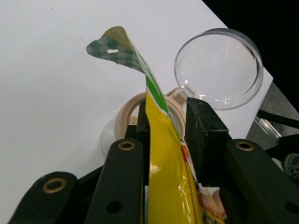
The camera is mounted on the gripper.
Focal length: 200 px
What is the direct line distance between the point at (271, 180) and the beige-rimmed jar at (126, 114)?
Approx. 15.1 cm

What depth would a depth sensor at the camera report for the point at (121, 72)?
Approx. 31.4 cm

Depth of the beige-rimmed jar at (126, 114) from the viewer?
Approx. 19.6 cm

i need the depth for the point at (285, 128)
Approx. 140.8 cm

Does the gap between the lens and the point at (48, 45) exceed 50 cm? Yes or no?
No

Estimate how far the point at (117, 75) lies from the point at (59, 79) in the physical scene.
Approx. 8.2 cm

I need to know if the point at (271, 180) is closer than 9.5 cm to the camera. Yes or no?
Yes

